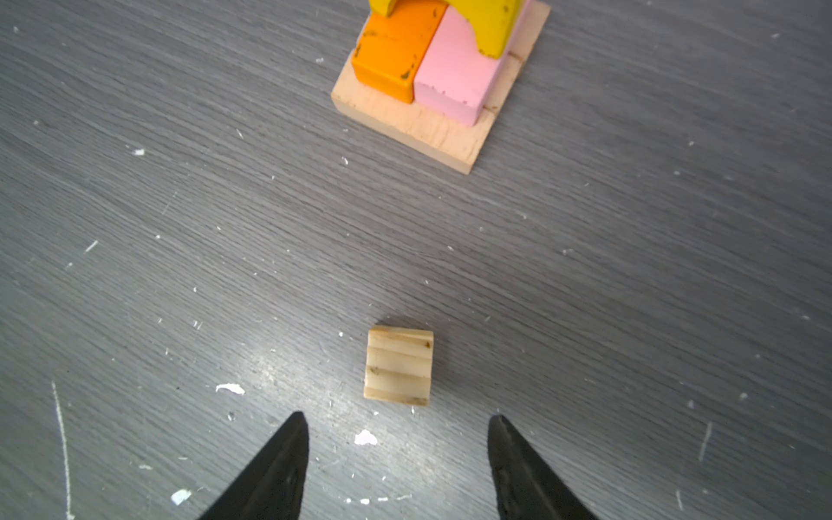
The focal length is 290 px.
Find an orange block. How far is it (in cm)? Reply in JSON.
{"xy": [394, 42], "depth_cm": 12.1}
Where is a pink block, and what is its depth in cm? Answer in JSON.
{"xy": [457, 74], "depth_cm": 11.8}
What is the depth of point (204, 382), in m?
0.156
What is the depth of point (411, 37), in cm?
12.1
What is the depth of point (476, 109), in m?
0.117
